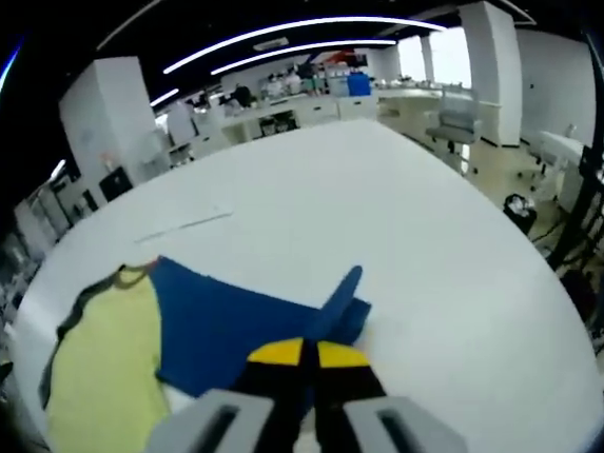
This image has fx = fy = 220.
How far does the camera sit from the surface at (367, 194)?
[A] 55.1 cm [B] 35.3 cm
B
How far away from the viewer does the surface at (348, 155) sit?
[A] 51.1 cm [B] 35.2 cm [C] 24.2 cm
A
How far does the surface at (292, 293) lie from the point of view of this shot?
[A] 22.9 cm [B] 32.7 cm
A
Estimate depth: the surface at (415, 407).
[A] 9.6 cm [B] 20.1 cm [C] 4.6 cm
C
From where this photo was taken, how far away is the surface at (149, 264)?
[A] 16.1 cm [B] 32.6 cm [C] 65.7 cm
B
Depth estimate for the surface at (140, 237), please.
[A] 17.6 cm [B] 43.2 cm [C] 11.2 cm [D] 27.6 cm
B
